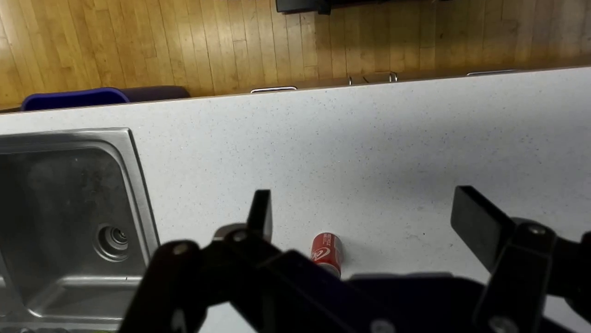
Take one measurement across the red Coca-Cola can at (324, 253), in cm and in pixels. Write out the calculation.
Physical size: about 5.7 cm
Edges: (311, 252), (342, 256)
Size in the image = sqrt((342 - 311)^2 + (256 - 252)^2) = 31 px
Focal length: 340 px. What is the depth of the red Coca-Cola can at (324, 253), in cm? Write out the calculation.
Depth = focal length * physical size / size in the image = 340 * 5.7 / 31 = 62.5 cm
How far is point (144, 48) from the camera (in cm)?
148.3
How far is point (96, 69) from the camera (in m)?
1.539
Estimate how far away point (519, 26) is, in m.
1.270
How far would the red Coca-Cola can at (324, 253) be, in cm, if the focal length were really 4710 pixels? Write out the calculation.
Depth = focal length * physical size / size in the image = 4710 * 5.7 / 31 = 866.0 cm
